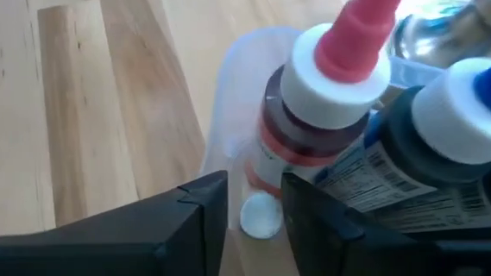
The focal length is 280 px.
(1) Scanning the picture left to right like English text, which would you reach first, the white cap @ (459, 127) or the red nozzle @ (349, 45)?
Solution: the red nozzle
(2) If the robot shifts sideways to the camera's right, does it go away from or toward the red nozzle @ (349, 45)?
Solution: toward
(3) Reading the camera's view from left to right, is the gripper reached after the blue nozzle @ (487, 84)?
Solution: no
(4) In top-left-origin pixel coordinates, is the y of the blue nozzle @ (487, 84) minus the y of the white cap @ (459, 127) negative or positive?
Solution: negative
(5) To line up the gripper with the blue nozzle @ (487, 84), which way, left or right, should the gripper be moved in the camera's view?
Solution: right
